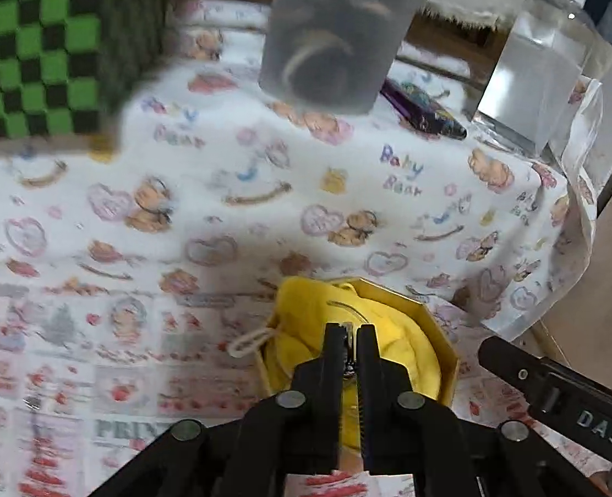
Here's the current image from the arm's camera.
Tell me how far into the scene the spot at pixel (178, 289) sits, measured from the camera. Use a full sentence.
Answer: Relative to the camera, the spot at pixel (178, 289) sits at a depth of 0.234 m.
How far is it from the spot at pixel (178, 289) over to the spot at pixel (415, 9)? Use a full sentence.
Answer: The estimated distance from the spot at pixel (415, 9) to the spot at pixel (178, 289) is 0.241 m.
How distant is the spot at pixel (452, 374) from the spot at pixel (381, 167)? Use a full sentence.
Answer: The distance separating the spot at pixel (381, 167) and the spot at pixel (452, 374) is roughly 0.132 m.
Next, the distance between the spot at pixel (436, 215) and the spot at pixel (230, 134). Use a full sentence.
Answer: distance from the spot at pixel (436, 215) to the spot at pixel (230, 134) is roughly 0.142 m
